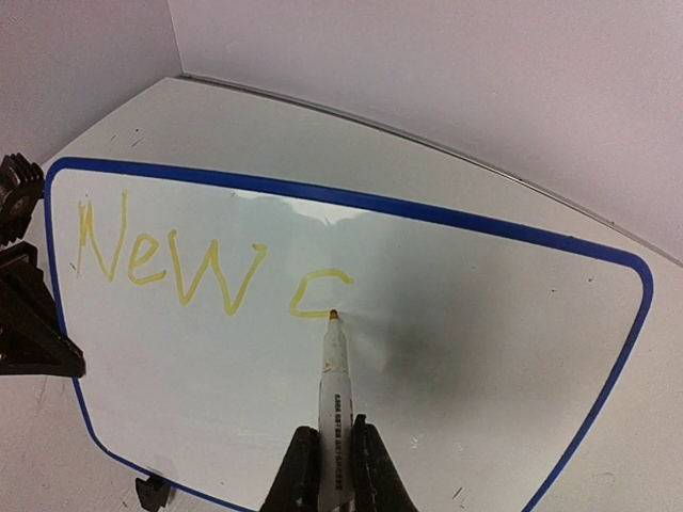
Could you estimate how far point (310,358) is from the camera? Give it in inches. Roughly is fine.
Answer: ~6 inches
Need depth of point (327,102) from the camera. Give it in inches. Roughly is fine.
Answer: ~22 inches
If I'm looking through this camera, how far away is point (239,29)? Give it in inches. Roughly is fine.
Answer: ~21 inches
